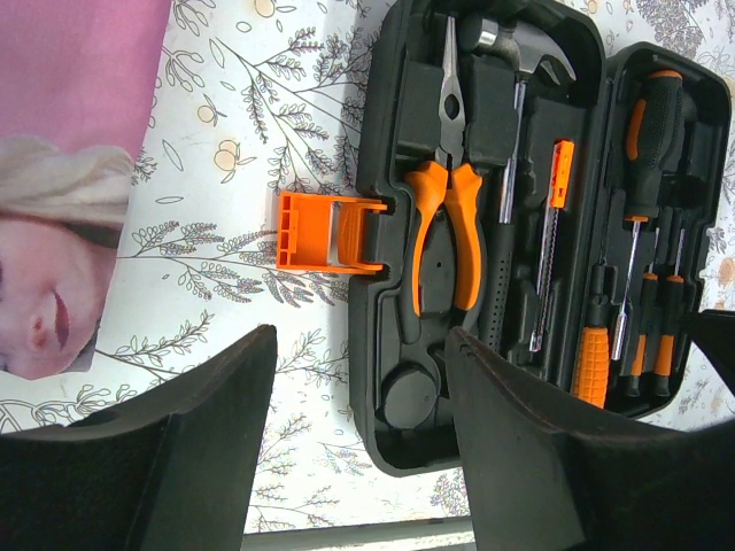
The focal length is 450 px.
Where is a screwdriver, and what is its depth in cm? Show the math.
Location: (674, 281)
Edge pixels: (661, 395), (683, 230)
Size in the image = sqrt((683 - 661)^2 + (395 - 230)^2) = 166 px
Real size ≈ 13.1 cm
Distance = focal length * real size / size in the image = 450 * 13.1 / 166 = 35.5 cm
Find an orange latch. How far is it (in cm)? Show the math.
Location: (304, 217)
Edge pixels: (329, 271), (334, 196)
Size in the image = sqrt((334 - 329)^2 + (271 - 196)^2) = 75 px
Real size ≈ 3.7 cm
Distance = focal length * real size / size in the image = 450 * 3.7 / 75 = 22.2 cm
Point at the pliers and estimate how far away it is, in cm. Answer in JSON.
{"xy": [438, 186], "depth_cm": 22.0}
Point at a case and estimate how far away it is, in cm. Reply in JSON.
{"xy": [399, 398], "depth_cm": 24.1}
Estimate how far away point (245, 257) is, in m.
0.209
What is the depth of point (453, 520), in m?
0.308
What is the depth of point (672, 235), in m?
0.335
